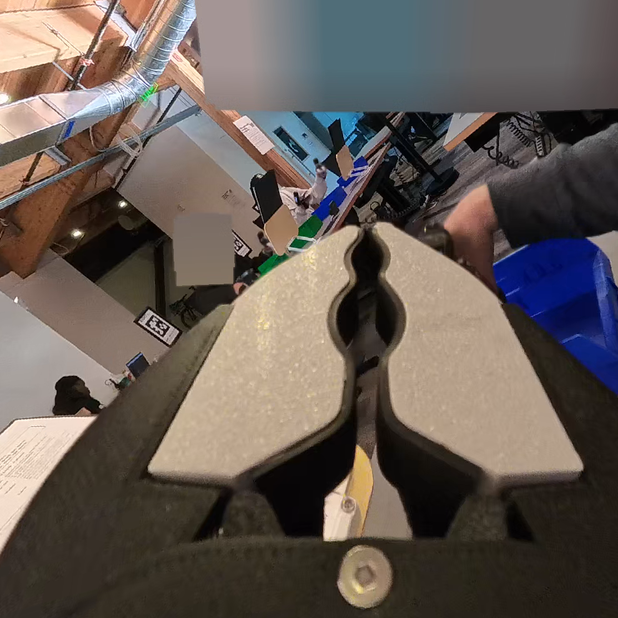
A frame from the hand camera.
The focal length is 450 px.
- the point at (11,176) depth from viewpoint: 5.11 m
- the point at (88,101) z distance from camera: 3.87 m
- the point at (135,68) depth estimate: 4.13 m
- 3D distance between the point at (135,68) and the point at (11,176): 1.98 m
